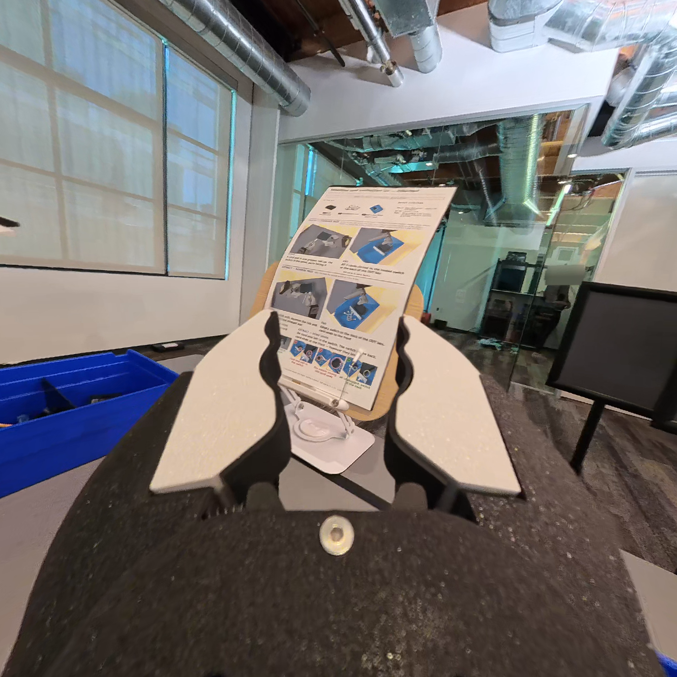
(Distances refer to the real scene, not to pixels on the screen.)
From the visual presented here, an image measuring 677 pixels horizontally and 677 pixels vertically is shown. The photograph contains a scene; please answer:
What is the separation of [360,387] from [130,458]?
0.390 m

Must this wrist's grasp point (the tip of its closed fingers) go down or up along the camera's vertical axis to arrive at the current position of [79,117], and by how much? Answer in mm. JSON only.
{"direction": "up", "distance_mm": 1701}

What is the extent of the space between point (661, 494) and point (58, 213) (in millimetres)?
4651

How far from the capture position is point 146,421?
0.072 m

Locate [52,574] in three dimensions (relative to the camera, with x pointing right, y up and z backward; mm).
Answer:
(-47, -39, -47)

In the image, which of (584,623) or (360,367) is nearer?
(584,623)

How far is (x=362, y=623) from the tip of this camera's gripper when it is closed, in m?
0.115

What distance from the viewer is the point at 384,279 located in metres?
0.469

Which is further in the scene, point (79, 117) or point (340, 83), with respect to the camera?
point (340, 83)

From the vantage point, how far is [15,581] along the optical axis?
0.908 feet

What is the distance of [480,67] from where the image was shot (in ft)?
7.291

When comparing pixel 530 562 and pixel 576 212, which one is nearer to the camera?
pixel 530 562

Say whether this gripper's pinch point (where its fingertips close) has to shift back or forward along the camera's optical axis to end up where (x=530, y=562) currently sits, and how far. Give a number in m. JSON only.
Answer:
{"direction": "back", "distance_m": 0.095}

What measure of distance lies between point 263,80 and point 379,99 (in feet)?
3.609

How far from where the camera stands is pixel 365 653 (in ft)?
0.122

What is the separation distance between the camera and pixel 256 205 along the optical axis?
3464 millimetres

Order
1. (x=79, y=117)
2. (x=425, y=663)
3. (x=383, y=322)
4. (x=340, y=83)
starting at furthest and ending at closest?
(x=340, y=83) → (x=79, y=117) → (x=383, y=322) → (x=425, y=663)

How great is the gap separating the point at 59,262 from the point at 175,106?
1.811 m

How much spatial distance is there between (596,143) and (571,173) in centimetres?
29.5

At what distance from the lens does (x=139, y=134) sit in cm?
254.4

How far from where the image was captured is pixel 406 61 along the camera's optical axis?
2494 mm

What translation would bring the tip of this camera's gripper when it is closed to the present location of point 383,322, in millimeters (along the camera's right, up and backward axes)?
(72, 15, -309)

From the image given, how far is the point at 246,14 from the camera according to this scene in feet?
8.877

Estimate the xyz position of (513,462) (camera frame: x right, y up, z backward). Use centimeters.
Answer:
(4.0, -2.8, -6.5)

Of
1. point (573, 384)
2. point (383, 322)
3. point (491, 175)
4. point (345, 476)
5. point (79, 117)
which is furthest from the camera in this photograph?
point (491, 175)

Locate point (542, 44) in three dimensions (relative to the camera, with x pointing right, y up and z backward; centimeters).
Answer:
(144.5, 208.7, -201.5)

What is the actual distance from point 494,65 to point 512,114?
0.383 meters
